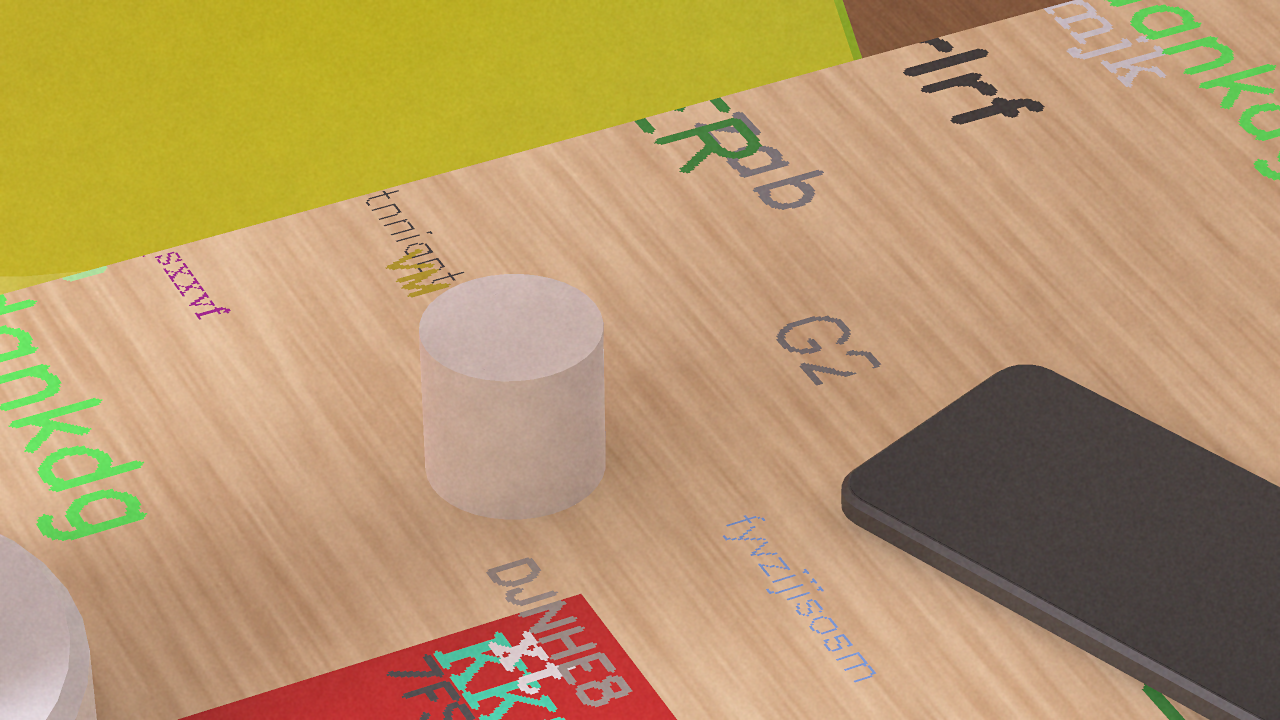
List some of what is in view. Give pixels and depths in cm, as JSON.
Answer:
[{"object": "cylinder", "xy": [513, 396], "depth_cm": 112.0}]

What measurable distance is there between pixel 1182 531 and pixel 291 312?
9.59 inches

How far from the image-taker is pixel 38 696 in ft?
3.397

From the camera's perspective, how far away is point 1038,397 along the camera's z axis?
1.166 m

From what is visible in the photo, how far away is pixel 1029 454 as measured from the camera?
1147 millimetres

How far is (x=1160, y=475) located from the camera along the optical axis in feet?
3.739

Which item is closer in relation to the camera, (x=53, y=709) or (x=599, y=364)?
(x=53, y=709)

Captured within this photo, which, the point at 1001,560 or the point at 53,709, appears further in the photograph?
the point at 1001,560

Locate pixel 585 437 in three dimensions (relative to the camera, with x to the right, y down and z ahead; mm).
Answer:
(-13, 19, 1138)

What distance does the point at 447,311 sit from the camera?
1.141 m

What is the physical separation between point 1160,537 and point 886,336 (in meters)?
0.113

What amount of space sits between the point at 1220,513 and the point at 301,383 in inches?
9.25

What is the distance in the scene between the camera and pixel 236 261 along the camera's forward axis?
1232 millimetres

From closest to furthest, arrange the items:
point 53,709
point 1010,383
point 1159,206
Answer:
1. point 53,709
2. point 1010,383
3. point 1159,206

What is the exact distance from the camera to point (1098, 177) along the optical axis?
4.133 feet

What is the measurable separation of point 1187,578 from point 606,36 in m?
1.140

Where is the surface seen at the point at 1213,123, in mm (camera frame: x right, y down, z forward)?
(156, -64, 1280)

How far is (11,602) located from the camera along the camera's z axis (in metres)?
1.062
